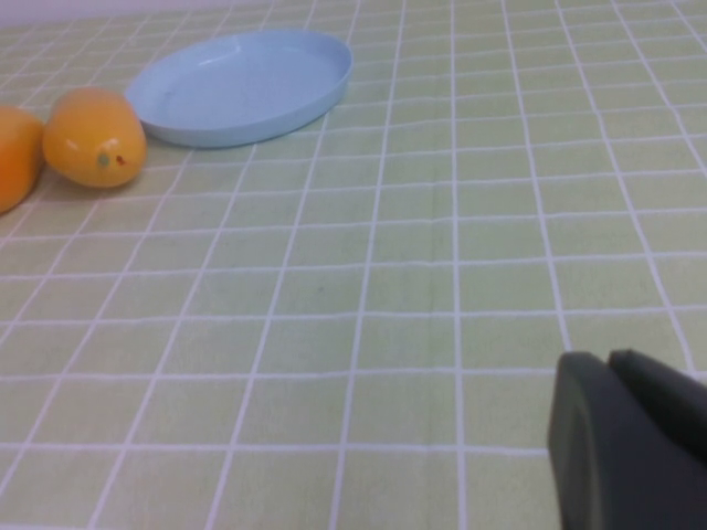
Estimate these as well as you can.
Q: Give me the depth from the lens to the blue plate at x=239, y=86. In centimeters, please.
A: 55.7 cm
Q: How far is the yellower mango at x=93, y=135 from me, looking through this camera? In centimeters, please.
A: 42.3 cm
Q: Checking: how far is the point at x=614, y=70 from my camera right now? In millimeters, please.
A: 509 mm
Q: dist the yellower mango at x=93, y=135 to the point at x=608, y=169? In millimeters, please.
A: 319 mm
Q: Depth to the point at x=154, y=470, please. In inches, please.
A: 10.8 in
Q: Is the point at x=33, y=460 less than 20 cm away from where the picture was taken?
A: No
